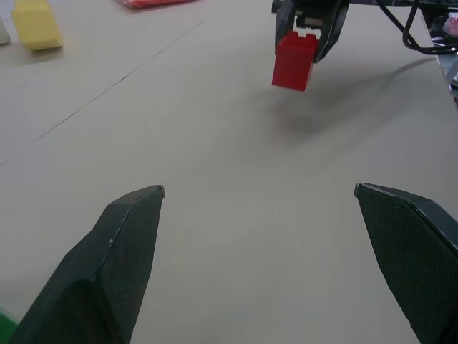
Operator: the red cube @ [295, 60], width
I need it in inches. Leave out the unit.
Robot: 1.4
